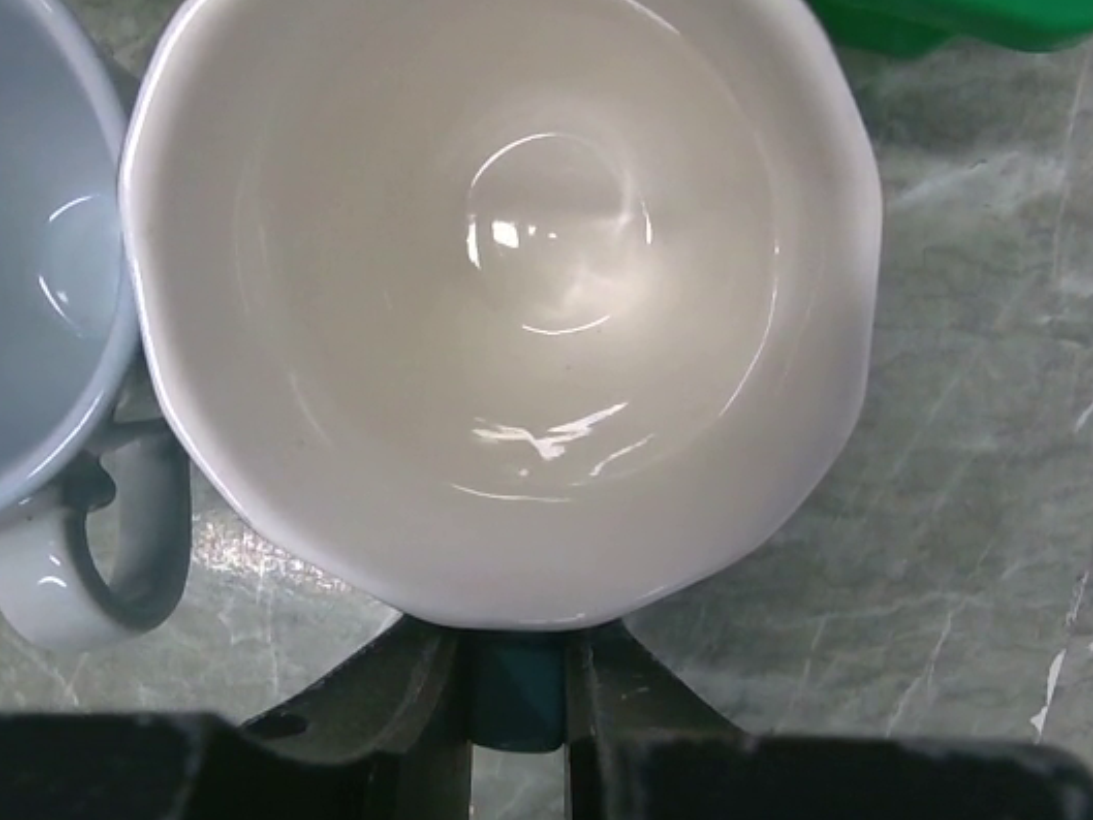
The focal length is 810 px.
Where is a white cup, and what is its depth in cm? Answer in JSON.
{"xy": [507, 261], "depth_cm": 11.1}
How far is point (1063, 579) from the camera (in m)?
0.212
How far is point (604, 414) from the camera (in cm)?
10.7
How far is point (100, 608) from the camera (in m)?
0.123
